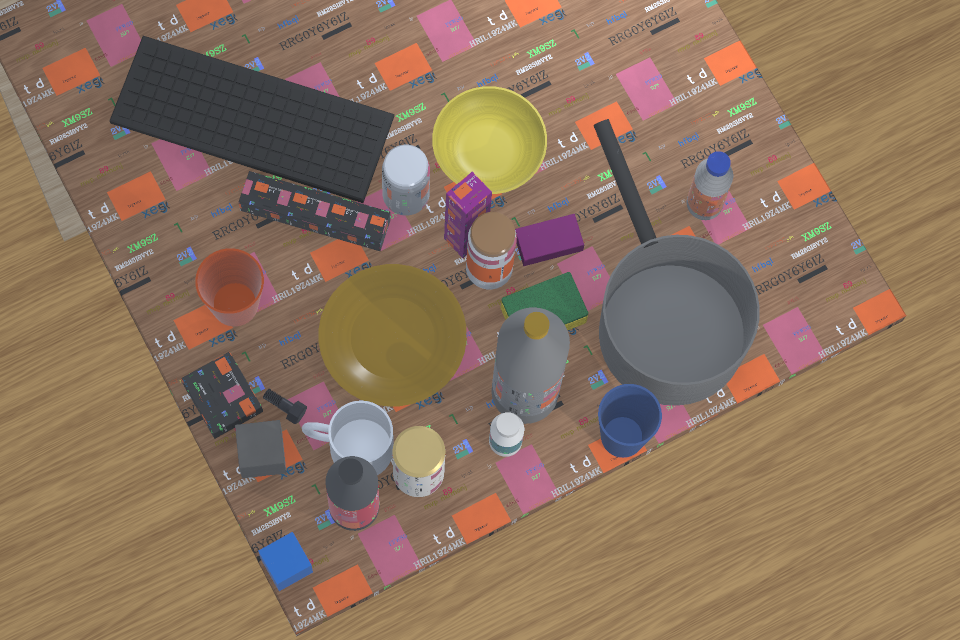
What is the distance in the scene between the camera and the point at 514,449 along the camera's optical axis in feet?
10.533

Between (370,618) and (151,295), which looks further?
(370,618)

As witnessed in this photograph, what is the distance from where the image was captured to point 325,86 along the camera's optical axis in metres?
3.376

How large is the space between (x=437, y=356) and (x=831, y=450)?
1174 millimetres

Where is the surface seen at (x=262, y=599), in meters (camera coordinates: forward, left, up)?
(4.128, 0.359, -0.462)

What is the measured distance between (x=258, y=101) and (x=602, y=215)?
1.594 ft

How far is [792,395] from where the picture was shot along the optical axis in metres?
4.252

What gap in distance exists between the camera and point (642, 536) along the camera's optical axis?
13.700ft

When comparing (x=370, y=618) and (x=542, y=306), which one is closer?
(x=542, y=306)

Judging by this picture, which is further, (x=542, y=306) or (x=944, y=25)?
(x=944, y=25)

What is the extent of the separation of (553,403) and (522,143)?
0.373 m

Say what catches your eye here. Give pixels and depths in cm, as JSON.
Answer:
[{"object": "mug", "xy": [357, 434], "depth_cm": 323.6}, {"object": "box", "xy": [222, 395], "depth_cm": 322.2}]

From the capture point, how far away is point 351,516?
10.235 feet

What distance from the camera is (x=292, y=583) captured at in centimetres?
318.0

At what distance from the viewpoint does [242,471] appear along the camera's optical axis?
3.182 metres

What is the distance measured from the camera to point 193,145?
3332 mm

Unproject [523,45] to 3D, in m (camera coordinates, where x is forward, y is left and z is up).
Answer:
(3.401, -0.059, 0.374)

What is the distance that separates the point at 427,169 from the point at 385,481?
15.99 inches
